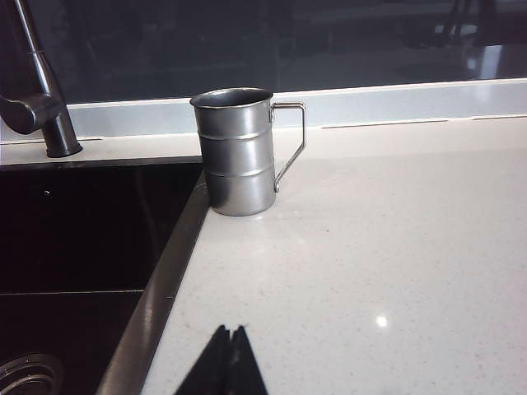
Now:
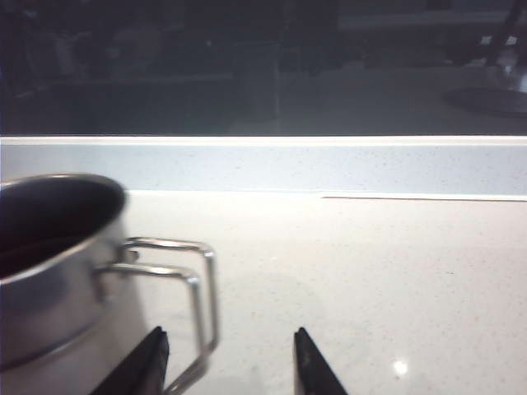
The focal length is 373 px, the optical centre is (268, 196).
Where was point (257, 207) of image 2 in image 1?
[283, 135]
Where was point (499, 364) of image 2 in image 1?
[415, 171]
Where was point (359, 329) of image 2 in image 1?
[351, 169]
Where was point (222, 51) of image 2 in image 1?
[256, 40]
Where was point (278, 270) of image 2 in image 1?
[305, 156]
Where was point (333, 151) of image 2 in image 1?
[327, 98]
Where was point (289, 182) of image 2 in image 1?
[300, 120]
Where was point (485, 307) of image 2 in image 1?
[411, 158]
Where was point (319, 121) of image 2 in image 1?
[316, 81]
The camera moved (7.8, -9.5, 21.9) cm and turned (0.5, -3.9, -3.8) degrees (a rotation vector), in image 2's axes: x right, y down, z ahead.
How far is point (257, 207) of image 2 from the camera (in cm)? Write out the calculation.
Same point in image 1: (283, 135)
Lens distortion: small
Without the rotation = (283, 135) rotated by (-0.5, 3.9, 3.8) degrees = (312, 140)
Shift in y = 140 − 207 = -67 px
Pixels from centre = 140 − 196 = -56 px
Depth = (focal length × move down − pixels from centre × move ahead) ÷ shift = (373 × (-9.5) − (-56) × 21.9) ÷ (-67) = (-3543.5 − (-1226.4)) ÷ (-67) = -2317.1 ÷ (-67) = 34.6 cm
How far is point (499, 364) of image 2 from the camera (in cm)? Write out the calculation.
Same point in image 1: (415, 171)
Lens distortion: small
Without the rotation = (415, 171) rotated by (-0.5, 3.9, 3.8) degrees = (446, 185)
Shift in y = 185 − 364 = -179 px
Pixels from centre = 185 − 196 = -11 px
Depth = (focal length × move down − pixels from centre × move ahead) ÷ shift = (373 × (-9.5) − (-11) × 21.9) ÷ (-179) = (-3543.5 − (-240.9)) ÷ (-179) = -3302.6 ÷ (-179) = 18.5 cm
